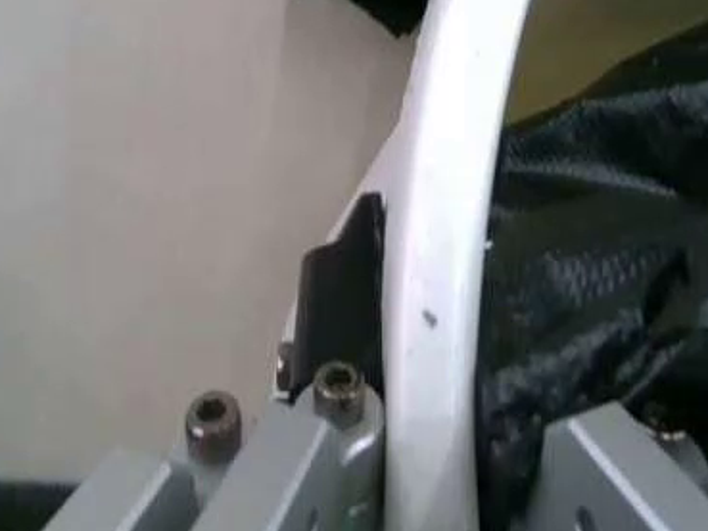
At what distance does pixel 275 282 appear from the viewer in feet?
1.341

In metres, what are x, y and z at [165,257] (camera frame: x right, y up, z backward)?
(-0.117, 0.004, -0.383)

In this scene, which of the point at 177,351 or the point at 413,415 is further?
the point at 177,351

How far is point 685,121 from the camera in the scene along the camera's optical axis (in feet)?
0.396

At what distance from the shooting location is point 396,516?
9.0 centimetres

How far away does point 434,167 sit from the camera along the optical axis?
8.9cm

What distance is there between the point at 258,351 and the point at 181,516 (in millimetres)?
366

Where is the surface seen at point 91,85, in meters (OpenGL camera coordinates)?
(-0.135, 0.070, -0.312)

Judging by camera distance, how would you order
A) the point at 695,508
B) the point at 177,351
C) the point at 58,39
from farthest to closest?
1. the point at 177,351
2. the point at 58,39
3. the point at 695,508

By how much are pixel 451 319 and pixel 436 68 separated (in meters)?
0.028

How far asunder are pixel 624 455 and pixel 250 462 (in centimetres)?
4.6

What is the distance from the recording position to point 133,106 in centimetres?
32.2

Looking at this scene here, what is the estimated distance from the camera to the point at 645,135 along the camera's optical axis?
0.122 metres

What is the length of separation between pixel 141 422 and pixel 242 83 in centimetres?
23.6

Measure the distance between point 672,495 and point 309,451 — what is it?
0.042m

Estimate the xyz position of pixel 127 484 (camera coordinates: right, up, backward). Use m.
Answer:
(-0.028, -0.020, -0.077)

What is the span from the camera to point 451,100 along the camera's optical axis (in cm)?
9.0

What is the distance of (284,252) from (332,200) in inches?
1.64

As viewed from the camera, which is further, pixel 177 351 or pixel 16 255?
pixel 177 351

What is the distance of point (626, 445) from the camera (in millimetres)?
79

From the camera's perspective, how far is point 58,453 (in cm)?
46.9

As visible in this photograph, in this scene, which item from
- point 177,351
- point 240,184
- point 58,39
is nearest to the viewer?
point 58,39

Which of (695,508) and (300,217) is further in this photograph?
(300,217)
